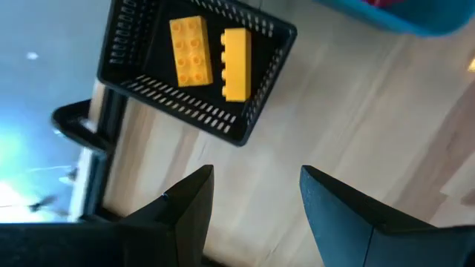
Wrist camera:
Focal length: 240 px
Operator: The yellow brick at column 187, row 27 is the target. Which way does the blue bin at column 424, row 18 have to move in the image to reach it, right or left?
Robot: left
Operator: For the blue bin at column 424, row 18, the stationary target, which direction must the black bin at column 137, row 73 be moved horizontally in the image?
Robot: right
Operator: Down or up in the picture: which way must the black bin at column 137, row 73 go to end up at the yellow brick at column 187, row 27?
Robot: up
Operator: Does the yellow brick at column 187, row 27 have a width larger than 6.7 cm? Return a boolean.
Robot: False
